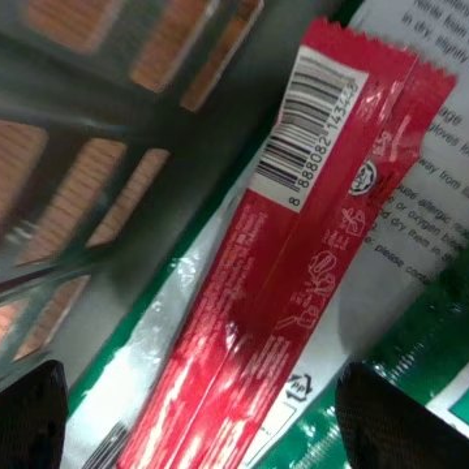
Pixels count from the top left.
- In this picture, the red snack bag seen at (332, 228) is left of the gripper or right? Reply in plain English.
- The lateral correction needed for the red snack bag seen at (332, 228) is to the right.
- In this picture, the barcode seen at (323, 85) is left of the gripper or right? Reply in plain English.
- The lateral correction needed for the barcode seen at (323, 85) is to the right.
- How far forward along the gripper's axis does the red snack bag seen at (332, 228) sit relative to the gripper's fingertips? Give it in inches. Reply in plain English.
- Along the tool axis, the red snack bag seen at (332, 228) sits beyond the tool tip by 0.5 in.
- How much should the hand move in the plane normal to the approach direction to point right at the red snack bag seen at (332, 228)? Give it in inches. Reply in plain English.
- In the gripper's own frame, pointing the fingers straight at the red snack bag seen at (332, 228) calls for a shift of 1.2 in to the right and 1.3 in up.
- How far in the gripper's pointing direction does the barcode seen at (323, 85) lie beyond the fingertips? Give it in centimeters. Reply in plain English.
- In the gripper's forward direction, the gap from the tips to the barcode seen at (323, 85) measures 2.2 cm.
